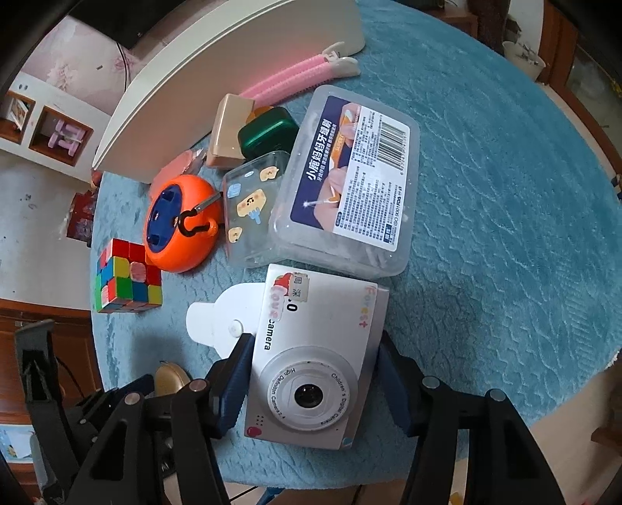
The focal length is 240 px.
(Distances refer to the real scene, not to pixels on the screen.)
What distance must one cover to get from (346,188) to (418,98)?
0.118 metres

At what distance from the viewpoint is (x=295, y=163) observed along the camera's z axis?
0.089 meters

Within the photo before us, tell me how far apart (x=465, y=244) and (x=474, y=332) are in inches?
1.82

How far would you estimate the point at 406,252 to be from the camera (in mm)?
94

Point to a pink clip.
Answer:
(296, 78)

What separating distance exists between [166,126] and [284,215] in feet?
0.624

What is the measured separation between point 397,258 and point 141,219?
28.1 cm

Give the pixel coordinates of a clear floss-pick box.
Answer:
(350, 183)

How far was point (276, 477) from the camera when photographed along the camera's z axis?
0.125 metres

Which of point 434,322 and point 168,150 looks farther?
point 168,150

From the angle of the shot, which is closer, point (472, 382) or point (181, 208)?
point (472, 382)

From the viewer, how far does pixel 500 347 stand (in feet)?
0.307

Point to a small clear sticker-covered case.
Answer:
(253,206)

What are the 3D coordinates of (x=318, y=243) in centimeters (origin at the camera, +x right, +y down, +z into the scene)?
(0.2, -1.1, 9.0)

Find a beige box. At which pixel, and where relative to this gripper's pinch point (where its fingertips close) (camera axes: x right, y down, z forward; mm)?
[228, 130], offset (-64, -141, 15)

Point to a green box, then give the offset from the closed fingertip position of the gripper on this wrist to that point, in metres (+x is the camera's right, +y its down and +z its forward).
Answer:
[268, 132], offset (-0.028, -0.120, -0.007)

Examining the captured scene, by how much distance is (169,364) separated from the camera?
16.5 centimetres

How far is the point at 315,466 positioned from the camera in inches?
4.67

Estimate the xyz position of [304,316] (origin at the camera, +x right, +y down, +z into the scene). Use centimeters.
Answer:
(-0.4, 1.7, 9.8)

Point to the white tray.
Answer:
(218,70)

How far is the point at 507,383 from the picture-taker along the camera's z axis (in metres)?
0.088

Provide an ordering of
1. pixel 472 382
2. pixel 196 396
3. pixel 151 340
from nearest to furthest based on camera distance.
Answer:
pixel 196 396 < pixel 472 382 < pixel 151 340

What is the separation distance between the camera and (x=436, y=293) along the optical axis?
111 millimetres
